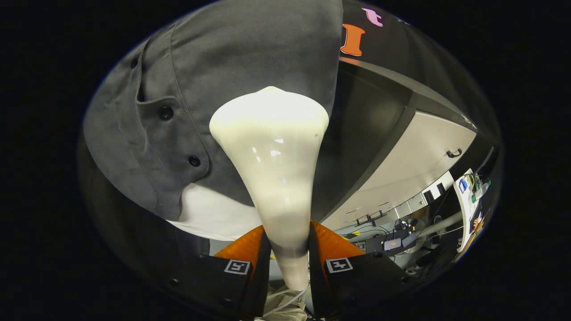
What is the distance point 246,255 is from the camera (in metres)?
0.08

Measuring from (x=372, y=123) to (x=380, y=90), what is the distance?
39 mm

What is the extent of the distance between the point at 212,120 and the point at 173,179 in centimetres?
11.8

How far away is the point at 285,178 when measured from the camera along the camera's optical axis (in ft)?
0.36

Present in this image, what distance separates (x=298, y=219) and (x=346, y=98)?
0.15 metres

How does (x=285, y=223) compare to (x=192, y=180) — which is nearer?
(x=285, y=223)

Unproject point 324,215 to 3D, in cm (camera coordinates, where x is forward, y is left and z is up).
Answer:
(31.0, -8.0, -12.7)

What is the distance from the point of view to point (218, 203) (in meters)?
0.23

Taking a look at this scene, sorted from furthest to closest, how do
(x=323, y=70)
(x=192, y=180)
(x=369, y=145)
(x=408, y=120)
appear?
(x=192, y=180)
(x=369, y=145)
(x=323, y=70)
(x=408, y=120)

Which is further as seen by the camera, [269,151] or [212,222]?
[212,222]

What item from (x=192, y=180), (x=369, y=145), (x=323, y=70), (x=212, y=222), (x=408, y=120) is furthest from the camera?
(x=212, y=222)

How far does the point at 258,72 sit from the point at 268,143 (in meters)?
0.08

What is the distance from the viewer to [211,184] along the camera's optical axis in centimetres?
18.8

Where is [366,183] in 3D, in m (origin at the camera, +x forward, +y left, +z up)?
(0.185, -0.109, -0.028)

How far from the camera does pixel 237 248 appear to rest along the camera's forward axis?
0.09 m

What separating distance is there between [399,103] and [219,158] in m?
0.20

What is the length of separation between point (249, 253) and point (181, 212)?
212 millimetres

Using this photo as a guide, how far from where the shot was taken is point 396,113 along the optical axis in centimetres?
8.6

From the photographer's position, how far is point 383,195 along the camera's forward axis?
10.96 inches

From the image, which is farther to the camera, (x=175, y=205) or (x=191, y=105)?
(x=175, y=205)

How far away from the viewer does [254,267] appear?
0.07 meters

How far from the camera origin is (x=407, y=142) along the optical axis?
107 millimetres

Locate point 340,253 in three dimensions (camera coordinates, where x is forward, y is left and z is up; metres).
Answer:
(0.077, -0.035, -0.068)
